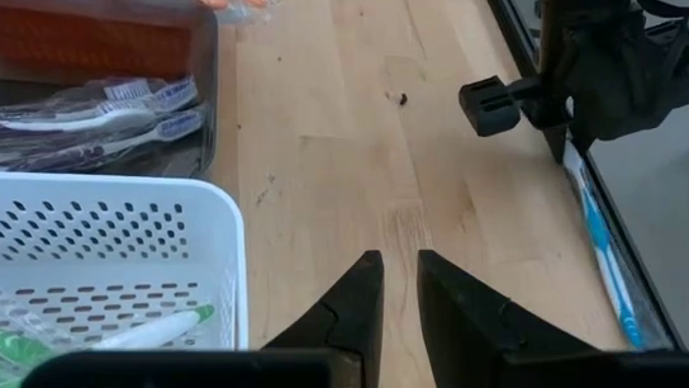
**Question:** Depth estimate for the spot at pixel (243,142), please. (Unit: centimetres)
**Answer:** Looks like 30.9cm.

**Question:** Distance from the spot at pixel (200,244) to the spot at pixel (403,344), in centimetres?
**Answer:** My estimate is 14.1cm.

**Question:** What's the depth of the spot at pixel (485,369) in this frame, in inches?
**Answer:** 2.4in, roughly.

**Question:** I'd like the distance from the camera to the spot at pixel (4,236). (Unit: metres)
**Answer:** I'd estimate 0.203m.

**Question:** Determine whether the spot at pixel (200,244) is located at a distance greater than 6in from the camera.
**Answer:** Yes

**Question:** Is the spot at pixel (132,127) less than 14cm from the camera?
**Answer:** No

